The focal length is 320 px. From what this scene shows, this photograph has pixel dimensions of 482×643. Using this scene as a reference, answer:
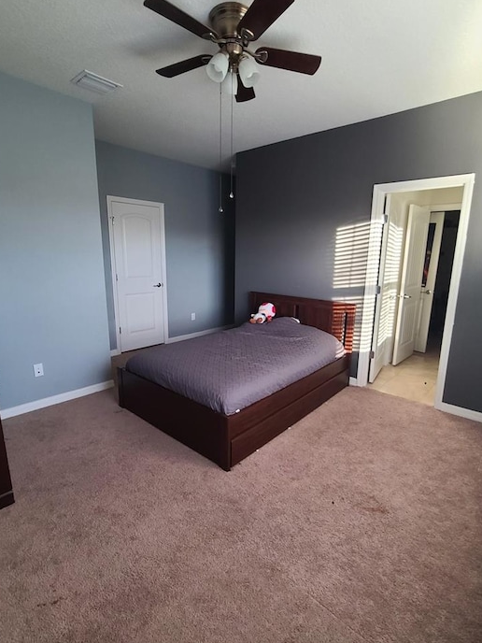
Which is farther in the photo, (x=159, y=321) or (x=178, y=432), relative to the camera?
(x=159, y=321)

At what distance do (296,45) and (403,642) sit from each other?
3097 mm

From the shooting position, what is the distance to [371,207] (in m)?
3.19

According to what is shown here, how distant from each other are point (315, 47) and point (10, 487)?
3222 millimetres

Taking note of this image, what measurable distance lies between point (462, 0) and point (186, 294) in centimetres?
425

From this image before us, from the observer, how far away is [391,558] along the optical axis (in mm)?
1548

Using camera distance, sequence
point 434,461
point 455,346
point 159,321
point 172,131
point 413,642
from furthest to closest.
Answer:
point 159,321, point 172,131, point 455,346, point 434,461, point 413,642

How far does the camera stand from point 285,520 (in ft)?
5.82

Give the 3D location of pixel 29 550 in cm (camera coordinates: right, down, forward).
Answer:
(-102, 111, 160)

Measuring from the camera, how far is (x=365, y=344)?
136 inches

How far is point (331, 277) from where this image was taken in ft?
11.8

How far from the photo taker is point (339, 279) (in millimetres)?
3533

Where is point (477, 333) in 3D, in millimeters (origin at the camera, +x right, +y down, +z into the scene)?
(2010, 95, 2699)

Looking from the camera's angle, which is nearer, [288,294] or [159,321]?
[288,294]

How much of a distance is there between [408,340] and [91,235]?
13.3 ft

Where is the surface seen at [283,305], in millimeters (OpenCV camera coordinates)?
(526, -206, 3944)

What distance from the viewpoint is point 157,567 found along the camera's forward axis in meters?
1.51

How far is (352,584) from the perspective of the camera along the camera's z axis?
143cm

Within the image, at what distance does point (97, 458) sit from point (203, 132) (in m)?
3.29

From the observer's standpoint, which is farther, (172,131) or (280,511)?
(172,131)

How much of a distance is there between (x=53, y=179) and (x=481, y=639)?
12.5ft

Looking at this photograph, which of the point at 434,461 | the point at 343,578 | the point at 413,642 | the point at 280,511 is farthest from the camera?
the point at 434,461

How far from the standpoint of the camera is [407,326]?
4.24 metres
